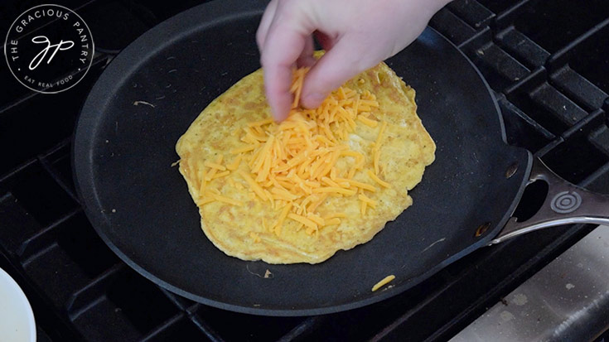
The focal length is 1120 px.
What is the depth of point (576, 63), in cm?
87.2
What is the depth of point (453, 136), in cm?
82.5
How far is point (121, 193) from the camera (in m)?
0.79
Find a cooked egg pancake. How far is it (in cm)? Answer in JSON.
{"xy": [305, 167], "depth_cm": 78.4}
